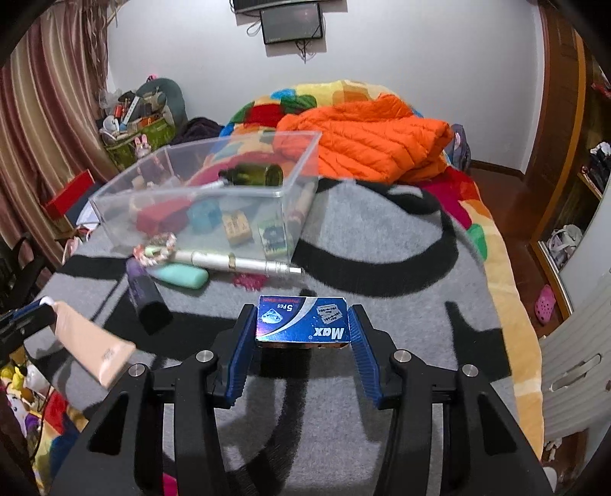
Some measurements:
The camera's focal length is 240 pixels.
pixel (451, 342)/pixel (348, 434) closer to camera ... pixel (348, 434)
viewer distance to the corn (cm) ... not in the image
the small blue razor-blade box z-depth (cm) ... 11
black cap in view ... Y
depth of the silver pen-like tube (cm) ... 18
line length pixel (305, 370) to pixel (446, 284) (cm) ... 13
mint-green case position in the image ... (179, 276)
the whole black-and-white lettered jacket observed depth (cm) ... not in this picture
